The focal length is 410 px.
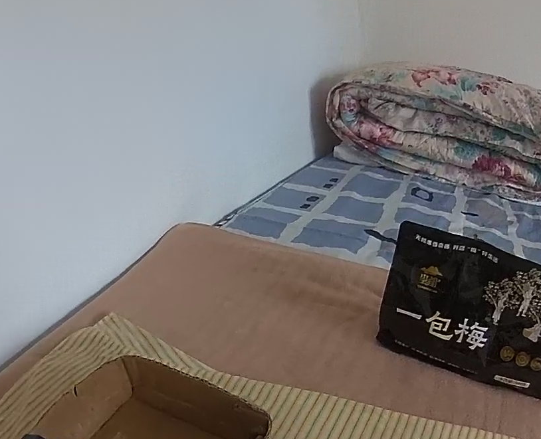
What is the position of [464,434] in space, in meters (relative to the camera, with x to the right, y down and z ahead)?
(0.201, 0.197, 0.332)

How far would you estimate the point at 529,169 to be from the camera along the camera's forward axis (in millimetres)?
985

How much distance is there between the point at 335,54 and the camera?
1.31 m

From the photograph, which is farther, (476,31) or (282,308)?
(476,31)

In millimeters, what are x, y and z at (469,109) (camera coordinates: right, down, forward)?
(530, -319, 983)

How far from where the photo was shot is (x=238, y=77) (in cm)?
82.5

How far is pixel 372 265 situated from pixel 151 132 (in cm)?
41.0

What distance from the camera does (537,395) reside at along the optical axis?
37.2 cm

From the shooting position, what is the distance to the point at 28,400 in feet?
1.16

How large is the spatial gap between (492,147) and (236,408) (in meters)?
1.04

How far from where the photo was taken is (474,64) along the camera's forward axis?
52.90 inches

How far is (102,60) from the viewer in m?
0.51

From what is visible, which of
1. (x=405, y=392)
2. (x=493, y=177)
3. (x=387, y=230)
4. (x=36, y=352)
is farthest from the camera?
(x=493, y=177)

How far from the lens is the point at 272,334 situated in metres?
0.48

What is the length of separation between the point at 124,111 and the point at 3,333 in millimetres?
357

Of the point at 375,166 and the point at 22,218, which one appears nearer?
the point at 22,218

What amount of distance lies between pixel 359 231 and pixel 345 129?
1.607 feet

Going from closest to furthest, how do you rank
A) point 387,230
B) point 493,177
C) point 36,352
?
point 36,352, point 387,230, point 493,177

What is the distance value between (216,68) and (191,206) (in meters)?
0.28

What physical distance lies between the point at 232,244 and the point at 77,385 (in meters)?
0.39

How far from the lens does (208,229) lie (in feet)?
2.32

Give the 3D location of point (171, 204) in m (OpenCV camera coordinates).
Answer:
(-0.171, -0.029, 0.700)

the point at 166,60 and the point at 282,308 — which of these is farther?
the point at 166,60
